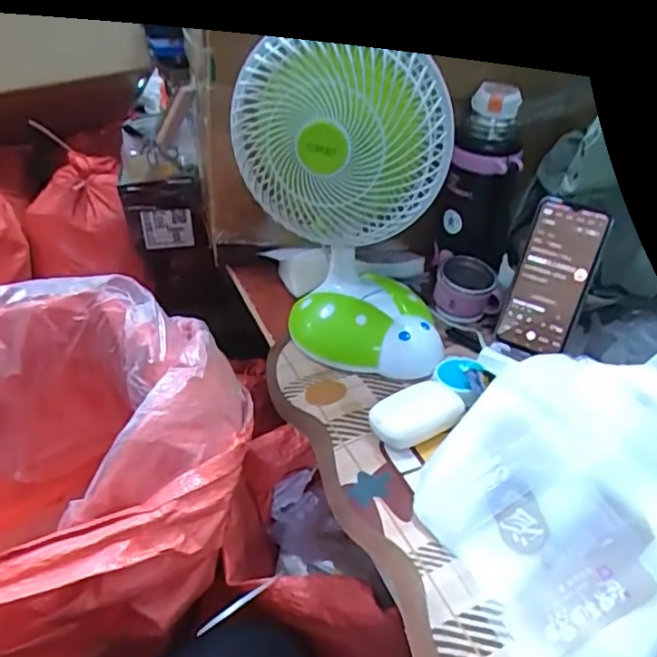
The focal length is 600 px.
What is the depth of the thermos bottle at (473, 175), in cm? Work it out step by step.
Edge pixels: (504, 83), (467, 256)
Physical span across the view ≈ 21.0 cm
Span in pixels = sqrt((504 - 467)^2 + (256 - 83)^2) = 177 px
Distance = focal length * physical span / span in pixels = 600 * 21.0 / 177 = 71.2 cm
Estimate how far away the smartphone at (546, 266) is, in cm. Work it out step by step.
Edge pixels: (579, 205), (528, 353)
Physical span across the view ≈ 16.3 cm
Span in pixels = sqrt((579 - 528)^2 + (353 - 205)^2) = 157 px
Distance = focal length * physical span / span in pixels = 600 * 16.3 / 157 = 62.3 cm
